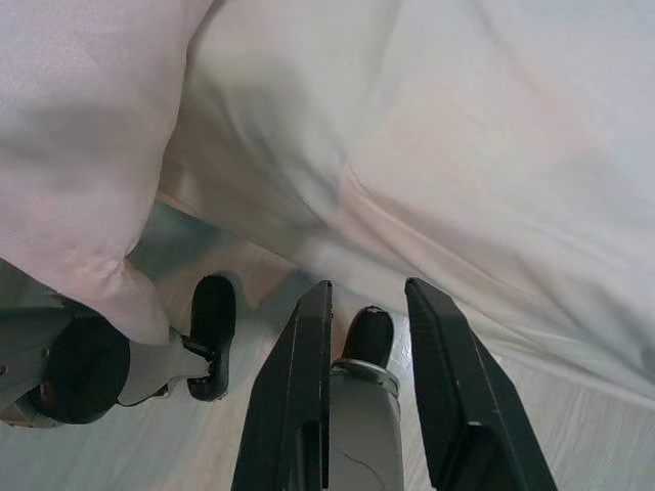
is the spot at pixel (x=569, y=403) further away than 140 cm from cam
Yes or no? no
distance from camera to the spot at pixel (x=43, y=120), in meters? 0.110 m
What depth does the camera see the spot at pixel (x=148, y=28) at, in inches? 4.8 in
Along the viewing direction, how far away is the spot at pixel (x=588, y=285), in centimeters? 17.4 cm
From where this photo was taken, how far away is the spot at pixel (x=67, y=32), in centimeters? 10.7 cm
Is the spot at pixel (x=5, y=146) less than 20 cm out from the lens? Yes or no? yes
